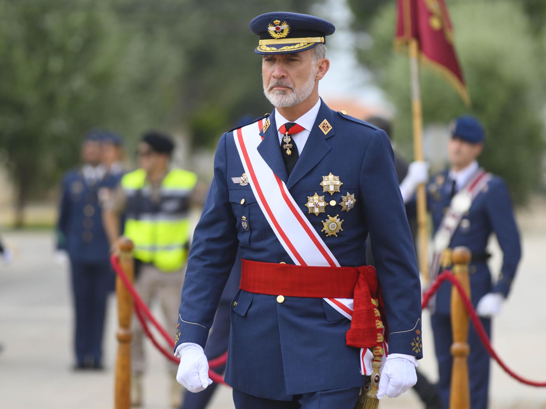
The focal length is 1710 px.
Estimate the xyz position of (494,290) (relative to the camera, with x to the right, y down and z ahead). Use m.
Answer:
(1.46, 0.57, 11.27)

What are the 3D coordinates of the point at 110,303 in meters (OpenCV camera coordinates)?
(-2.39, 1.46, 25.26)

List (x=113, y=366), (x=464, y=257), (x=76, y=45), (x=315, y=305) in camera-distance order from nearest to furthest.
(x=315, y=305) → (x=464, y=257) → (x=113, y=366) → (x=76, y=45)

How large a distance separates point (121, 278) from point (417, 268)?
15.9 ft

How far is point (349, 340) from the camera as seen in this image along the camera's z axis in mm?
6089

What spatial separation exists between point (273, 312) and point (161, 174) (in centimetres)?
831

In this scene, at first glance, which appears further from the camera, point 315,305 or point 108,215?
point 108,215

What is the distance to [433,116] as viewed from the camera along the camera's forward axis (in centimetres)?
5560

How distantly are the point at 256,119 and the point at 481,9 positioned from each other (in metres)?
53.0

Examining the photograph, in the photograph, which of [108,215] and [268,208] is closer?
[268,208]

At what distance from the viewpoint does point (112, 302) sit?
1011 inches

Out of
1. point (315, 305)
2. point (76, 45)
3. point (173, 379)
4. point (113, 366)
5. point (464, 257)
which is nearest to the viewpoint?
point (315, 305)

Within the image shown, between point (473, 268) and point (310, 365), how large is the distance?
18.8ft

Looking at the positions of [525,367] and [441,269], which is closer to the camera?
[441,269]

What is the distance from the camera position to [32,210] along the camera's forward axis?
7730 cm

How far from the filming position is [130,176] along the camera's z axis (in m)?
14.7

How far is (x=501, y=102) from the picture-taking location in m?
54.3

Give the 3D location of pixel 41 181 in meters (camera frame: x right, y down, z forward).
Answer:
(-8.09, -0.80, 59.91)

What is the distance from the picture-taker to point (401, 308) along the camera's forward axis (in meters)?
6.17

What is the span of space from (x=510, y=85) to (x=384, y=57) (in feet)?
37.3

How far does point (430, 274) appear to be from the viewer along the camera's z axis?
12.4 metres

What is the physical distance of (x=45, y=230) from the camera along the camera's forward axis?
5619 cm

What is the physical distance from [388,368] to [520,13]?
56472 mm
